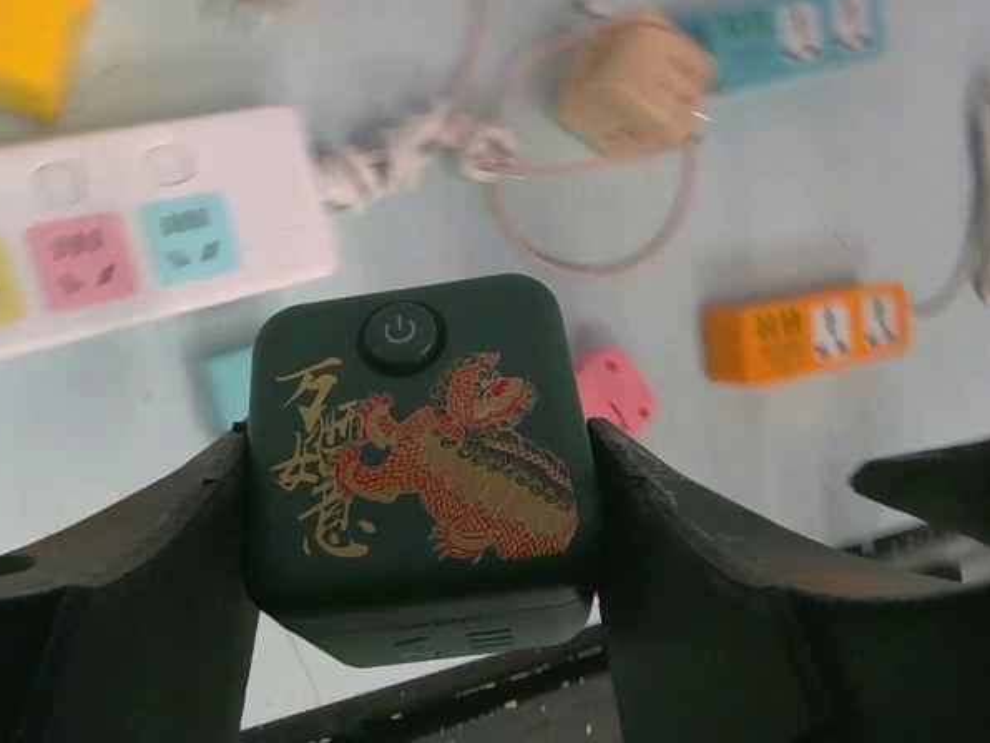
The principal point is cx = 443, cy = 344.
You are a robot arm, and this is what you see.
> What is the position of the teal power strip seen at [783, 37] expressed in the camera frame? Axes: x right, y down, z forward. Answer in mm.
(208, -188, 435)
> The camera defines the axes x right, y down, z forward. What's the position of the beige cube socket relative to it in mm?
(100, -134, 360)
